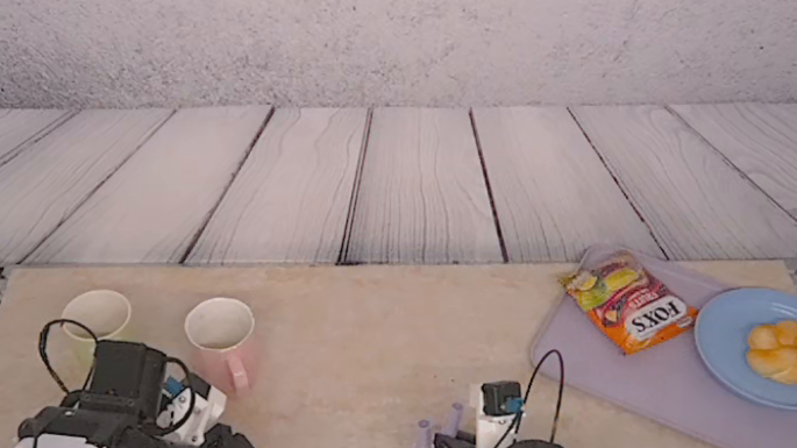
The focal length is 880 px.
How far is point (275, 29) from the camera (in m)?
1.003
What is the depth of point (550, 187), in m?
1.163
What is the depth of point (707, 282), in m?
1.215
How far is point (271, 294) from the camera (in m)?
1.218
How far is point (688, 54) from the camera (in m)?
1.024
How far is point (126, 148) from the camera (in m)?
1.126
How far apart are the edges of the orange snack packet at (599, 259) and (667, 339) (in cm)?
14.1
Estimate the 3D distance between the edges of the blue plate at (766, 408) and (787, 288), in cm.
19.7
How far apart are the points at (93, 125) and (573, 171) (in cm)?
61.6
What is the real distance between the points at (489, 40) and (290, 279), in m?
0.421
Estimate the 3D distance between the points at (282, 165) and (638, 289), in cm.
49.4
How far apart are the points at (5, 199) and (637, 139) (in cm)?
83.2
